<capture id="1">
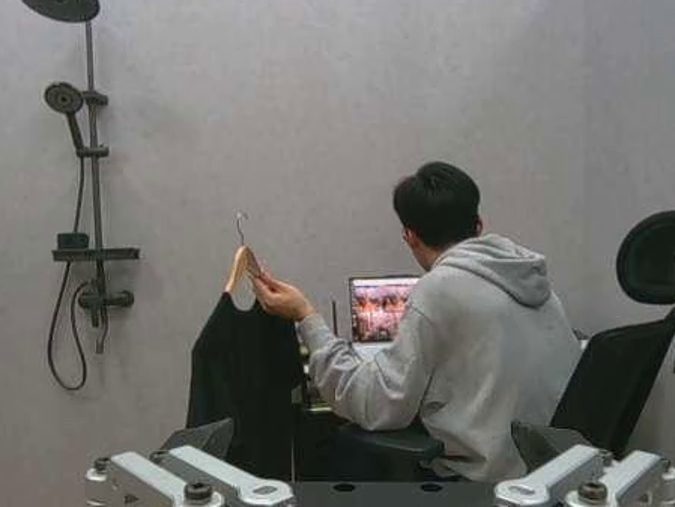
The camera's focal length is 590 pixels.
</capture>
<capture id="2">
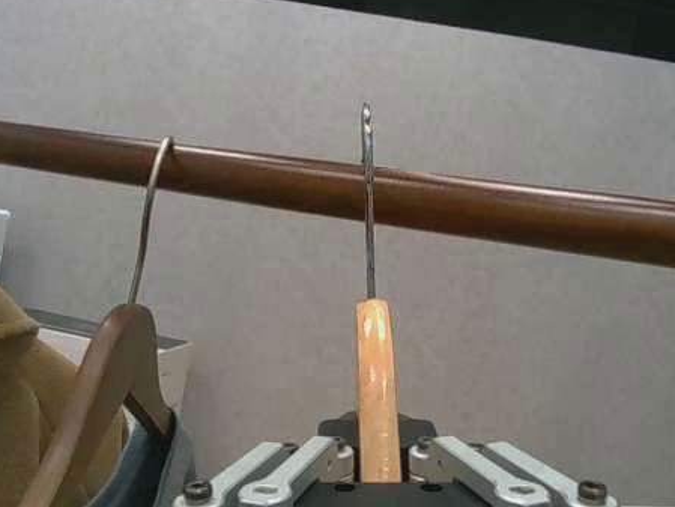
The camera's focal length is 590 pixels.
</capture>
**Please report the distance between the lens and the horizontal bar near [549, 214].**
0.22 m.

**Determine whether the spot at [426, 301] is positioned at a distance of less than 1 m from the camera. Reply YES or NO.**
NO.

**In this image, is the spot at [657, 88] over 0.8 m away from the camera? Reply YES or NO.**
YES.

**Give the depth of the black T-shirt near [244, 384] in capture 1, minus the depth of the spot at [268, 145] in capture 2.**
-0.71 m.

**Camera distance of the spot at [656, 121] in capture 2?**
1.84 m.

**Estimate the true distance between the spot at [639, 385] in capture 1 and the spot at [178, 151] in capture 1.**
1.72 m.

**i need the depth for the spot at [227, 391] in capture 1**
1.18 m.

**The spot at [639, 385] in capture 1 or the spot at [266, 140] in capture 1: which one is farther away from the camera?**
The spot at [266, 140] in capture 1.

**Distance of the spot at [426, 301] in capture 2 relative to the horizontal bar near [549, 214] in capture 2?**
1.70 m.

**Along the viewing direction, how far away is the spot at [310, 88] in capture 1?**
2.25 m.

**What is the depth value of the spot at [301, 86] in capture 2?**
1.93 m.

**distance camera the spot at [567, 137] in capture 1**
2.30 m.

